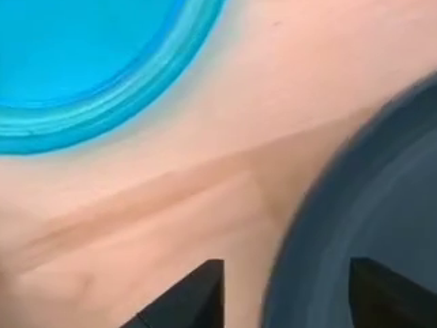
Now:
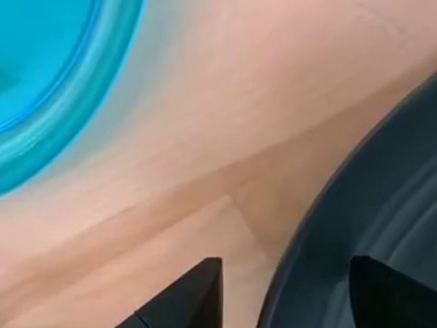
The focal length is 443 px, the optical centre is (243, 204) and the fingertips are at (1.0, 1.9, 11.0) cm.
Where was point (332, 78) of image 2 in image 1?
[336, 92]
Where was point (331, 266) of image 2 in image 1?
[321, 236]
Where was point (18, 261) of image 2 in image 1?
[61, 210]
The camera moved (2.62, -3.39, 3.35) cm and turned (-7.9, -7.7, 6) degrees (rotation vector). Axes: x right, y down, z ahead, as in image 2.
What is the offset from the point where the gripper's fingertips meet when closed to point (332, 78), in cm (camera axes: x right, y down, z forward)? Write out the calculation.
Match in image 1: (336, 92)
Lens distortion: small
Corrected for the turn = (336, 92) rotated by (7.9, 7.7, -6) degrees = (390, 5)
Shift in y = 5 − 78 = -73 px
Pixels from centre = 5 − 204 = -199 px
Depth = (focal length × move down − pixels from centre × move ahead) / shift = (443 × (-3.39) − (-199) × 3.35) / (-73) = (-1501.77 − (-666.65)) / (-73) = -835.12 / (-73) = 11.4 cm
Right of the camera = (x − centre x) × depth / focal length = (332 − 243) × 11.4 / 443 = 2.3 cm
Down from the camera = (y − centre y) × depth / focal length = (78 − 204) × 11.4 / 443 = -3.2 cm
From the fingertips = (right, down, depth) − fingertips = (2.3, -3.2, 11.4) − (1.0, 1.9, 11.0) = (1.3, -5.1, 0.4) cm
Between the fingers? no
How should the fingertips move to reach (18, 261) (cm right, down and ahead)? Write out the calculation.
Match in image 1: (61, 210)
Lens distortion: small
Corrected for the turn = (61, 210) rotated by (7.9, 7.7, -6) degrees = (125, 165)
Shift in x = 125 − 18 = 107 px
Pixels from centre = 125 − 243 = -118 px
Depth = (focal length × move right − pixels from centre × move ahead) / shift = (443 × 2.62 − (-118) × 3.35) / 107 = (1160.66 − (-395.3)) / 107 = 1555.96 / 107 = 14.5 cm
Right of the camera = (x − centre x) × depth / focal length = (18 − 243) × 14.5 / 443 = -7.4 cm
Down from the camera = (y − centre y) × depth / focal length = (261 − 204) × 14.5 / 443 = 1.9 cm
From the fingertips = (right, down, depth) − fingertips = (-7.4, 1.9, 14.5) − (1.0, 1.9, 11.0) = (-8.4, 0.0, 3.5) cm
Between the fingers? no
